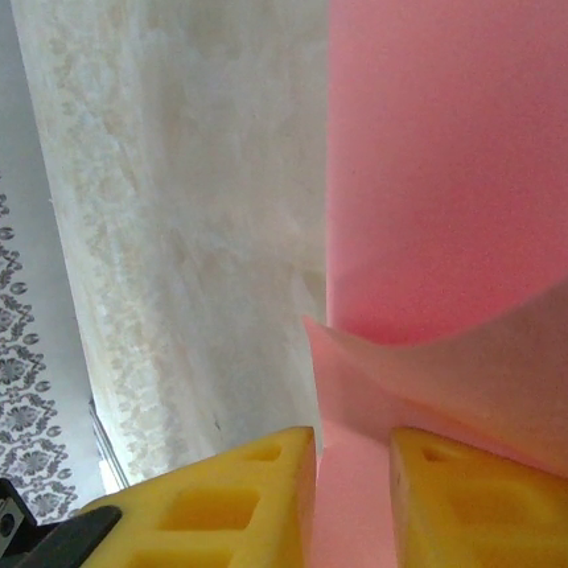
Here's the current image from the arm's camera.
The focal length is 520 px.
Prompt: What is the pink-red paper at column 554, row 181's position relative to the fingertips, in the tool frame? Give it in m.
Response: right: 0.023 m, then up: 0.053 m, then back: 0.008 m

